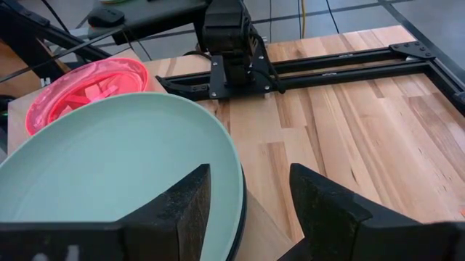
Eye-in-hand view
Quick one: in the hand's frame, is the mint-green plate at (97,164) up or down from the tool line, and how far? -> The TCP, moving up or down in the gripper's own frame to center on the mint-green plate at (97,164), needs to go 0.035 metres down.
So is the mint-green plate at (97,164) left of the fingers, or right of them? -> For alignment with the mint-green plate at (97,164), the direction of travel is left.
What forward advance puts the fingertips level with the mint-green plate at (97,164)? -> Along the tool axis, the mint-green plate at (97,164) sits beyond the tool tip by 0.072 metres.
